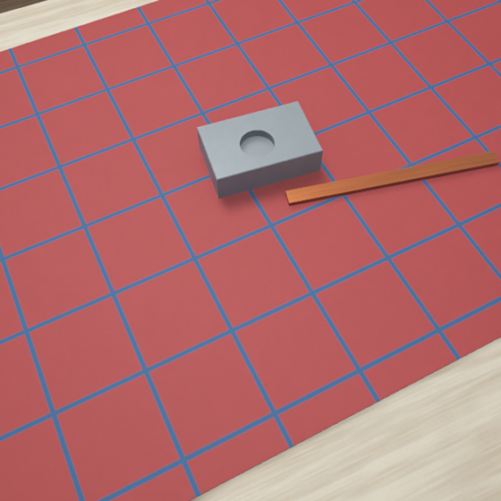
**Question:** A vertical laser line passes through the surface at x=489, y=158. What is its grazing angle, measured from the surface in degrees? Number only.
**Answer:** 89

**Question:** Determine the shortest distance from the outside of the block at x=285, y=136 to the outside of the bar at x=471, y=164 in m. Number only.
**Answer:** 0.011

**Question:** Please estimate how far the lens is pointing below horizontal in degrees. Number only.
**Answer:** 60

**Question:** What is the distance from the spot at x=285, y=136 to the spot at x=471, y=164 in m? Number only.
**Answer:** 0.124

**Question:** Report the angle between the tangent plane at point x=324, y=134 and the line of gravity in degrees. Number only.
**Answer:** 90

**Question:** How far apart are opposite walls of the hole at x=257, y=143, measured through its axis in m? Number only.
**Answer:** 0.023

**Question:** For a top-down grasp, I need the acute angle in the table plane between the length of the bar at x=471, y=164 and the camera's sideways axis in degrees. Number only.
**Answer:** 13

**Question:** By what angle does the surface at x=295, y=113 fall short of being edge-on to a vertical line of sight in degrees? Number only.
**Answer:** 90

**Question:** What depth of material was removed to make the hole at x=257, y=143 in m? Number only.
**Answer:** 0.006

